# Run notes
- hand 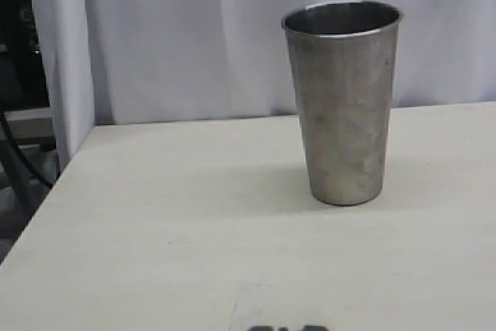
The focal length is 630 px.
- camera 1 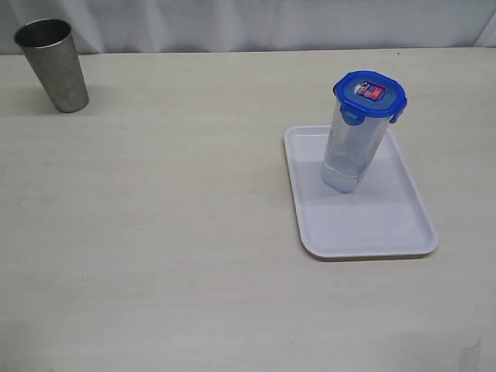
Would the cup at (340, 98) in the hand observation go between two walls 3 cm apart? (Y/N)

N.

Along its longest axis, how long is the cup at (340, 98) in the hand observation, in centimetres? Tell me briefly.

It measures roughly 15.9 cm.

